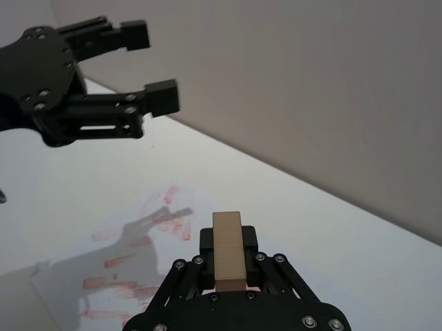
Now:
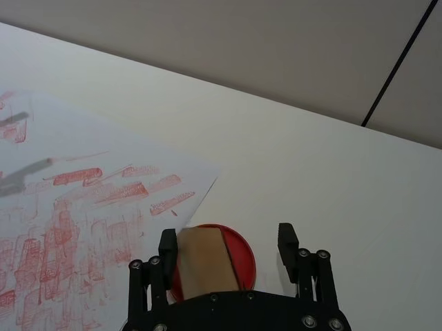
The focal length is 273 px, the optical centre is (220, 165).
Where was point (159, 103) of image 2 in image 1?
[302, 220]
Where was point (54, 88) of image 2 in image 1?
[210, 188]
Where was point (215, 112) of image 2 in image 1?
[358, 241]
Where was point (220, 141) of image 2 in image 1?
[368, 278]
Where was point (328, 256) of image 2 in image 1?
on the gripper
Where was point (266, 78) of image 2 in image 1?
[415, 216]
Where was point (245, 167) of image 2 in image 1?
[400, 319]
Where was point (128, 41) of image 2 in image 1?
[273, 152]
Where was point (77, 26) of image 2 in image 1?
[228, 131]
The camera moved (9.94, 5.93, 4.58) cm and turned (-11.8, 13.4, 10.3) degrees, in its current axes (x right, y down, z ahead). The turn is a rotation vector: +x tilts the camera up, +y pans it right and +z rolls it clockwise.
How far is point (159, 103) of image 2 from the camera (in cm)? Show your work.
Match in image 1: (302, 220)
Lens distortion: small
With the camera's turn undone = (302, 220) rotated by (11.8, -13.4, -10.3) degrees = (238, 153)
Shift in x = 238 − 159 = 79 px
Pixels from centre = 238 − 220 = 18 px
Depth = (focal length × move right − pixels from centre × move ahead) / shift = (273 × 9.94 − 18 × 4.58) / 79 = (2713.62 − 82.44) / 79 = 2631.18 / 79 = 33.3 cm
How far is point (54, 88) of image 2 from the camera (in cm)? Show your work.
Match in image 1: (210, 188)
Lens distortion: small
With the camera's turn undone = (210, 188) rotated by (11.8, -13.4, -10.3) degrees = (144, 139)
Shift in x = 144 − 54 = 90 px
Pixels from centre = 144 − 220 = -76 px
Depth = (focal length × move right − pixels from centre × move ahead) / shift = (273 × 9.94 − (-76) × 4.58) / 90 = (2713.62 − (-348.08)) / 90 = 3061.7 / 90 = 34.0 cm
